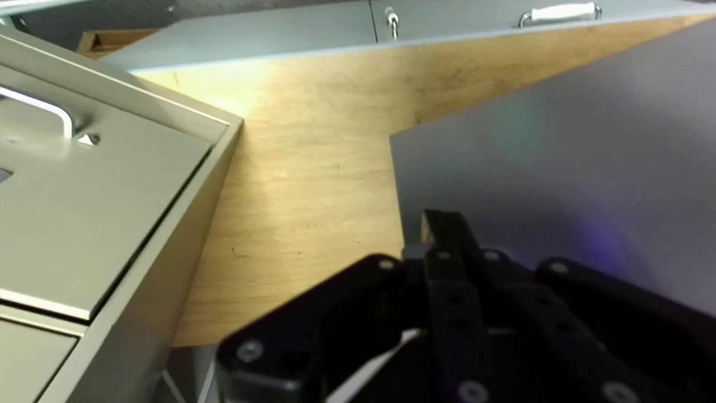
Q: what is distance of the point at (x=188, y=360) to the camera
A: Approx. 122.4 centimeters.
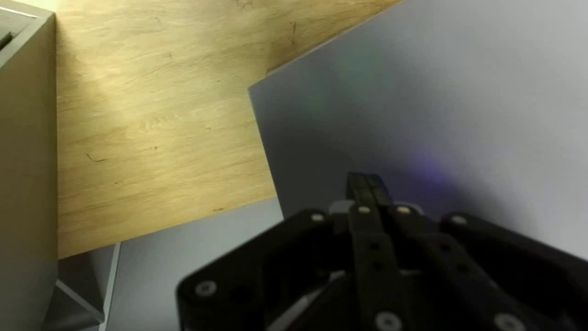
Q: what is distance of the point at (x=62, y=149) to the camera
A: Approx. 70.8 centimeters.
